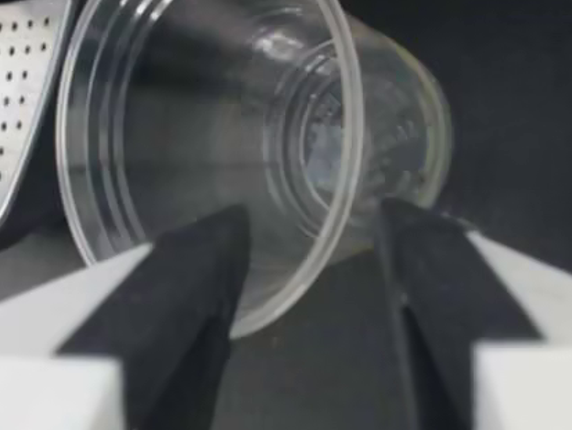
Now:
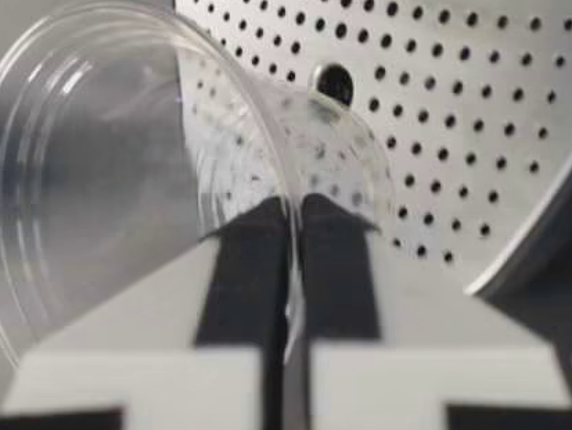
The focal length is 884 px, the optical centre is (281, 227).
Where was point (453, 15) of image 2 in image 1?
out of view
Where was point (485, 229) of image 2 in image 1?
[5, 177]
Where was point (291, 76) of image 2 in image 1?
out of view
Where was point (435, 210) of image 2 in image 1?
out of view
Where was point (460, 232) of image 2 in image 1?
out of view
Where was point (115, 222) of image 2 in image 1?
out of view
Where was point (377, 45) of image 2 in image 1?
out of view
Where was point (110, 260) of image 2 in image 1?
out of view
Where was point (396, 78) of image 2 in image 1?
out of view
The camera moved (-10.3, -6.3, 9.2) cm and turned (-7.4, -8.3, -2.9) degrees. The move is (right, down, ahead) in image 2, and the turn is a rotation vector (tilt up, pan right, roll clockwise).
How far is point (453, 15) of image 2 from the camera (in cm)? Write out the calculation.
Match in image 1: out of view, so can't triangulate
Depth ≈ 22.6 cm
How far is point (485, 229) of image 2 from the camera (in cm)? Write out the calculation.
Match in image 1: (5, 177)
Lens distortion: small
With the camera's turn undone = (5, 177) rotated by (7.4, 8.3, 2.9) degrees = (143, 54)
Parallax in x = 143 − 485 = -342 px
Pixels from centre = 143 − 281 = -138 px
Depth = (focal length × move right − pixels from centre × move ahead) ÷ parallax = (884 × (-10.3) − (-138) × 9.2) ÷ (-342) = (-9105.2 − (-1269.6)) ÷ (-342) = -7835.6 ÷ (-342) = 22.9 cm
